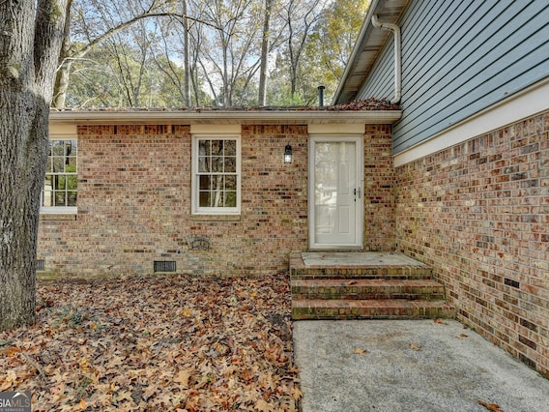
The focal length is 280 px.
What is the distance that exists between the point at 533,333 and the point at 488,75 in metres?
2.36

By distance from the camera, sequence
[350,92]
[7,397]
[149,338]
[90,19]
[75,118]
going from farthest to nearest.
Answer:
1. [90,19]
2. [350,92]
3. [75,118]
4. [149,338]
5. [7,397]

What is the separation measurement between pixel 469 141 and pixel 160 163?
15.9 feet

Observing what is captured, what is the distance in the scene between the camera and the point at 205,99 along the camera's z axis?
1706cm

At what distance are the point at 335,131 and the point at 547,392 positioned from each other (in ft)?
14.2

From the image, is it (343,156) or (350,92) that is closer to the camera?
(343,156)

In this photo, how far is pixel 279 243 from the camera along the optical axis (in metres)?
5.29

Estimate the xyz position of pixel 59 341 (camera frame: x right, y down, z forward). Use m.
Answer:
(-2.28, 1.44, 3.06)

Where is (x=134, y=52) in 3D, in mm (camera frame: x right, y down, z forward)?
(-7735, -8504, 15907)

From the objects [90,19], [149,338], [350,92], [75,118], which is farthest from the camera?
[90,19]

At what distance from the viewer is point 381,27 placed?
511 cm

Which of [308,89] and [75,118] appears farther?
[308,89]

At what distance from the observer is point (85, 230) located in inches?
213

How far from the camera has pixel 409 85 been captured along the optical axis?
462 cm

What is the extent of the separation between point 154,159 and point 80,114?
1.42 metres

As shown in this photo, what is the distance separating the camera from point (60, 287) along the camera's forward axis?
16.1ft

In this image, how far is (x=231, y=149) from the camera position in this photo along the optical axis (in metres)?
5.48

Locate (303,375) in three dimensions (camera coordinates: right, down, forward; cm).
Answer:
(24, 135, 225)

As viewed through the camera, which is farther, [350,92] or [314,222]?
[350,92]

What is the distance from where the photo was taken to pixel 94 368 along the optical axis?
8.49 ft

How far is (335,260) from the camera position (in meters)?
4.41

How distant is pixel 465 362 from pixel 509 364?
35cm

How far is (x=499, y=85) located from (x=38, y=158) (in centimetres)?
506
